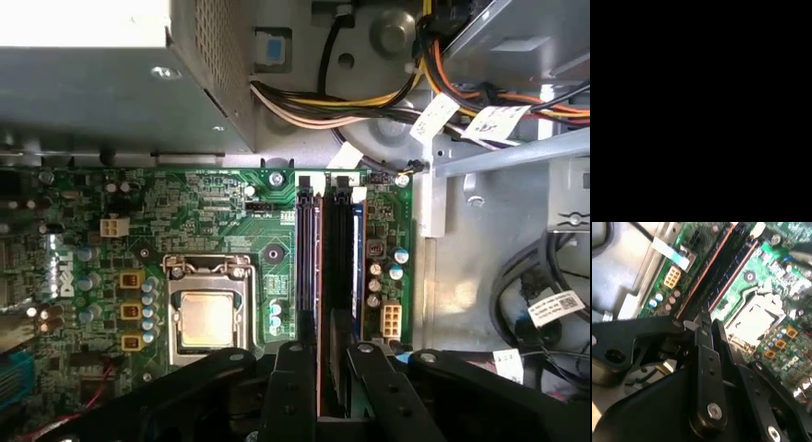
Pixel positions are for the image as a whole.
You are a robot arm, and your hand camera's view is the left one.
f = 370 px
the power supply located at (92, 83) depth from viewpoint ... 0.09 m
the spot at pixel (538, 330) depth from viewpoint ... 0.19 m
the processor socket located at (206, 318) depth from viewpoint ... 0.21 m
the spot at pixel (163, 144) depth from viewpoint ... 0.18 m
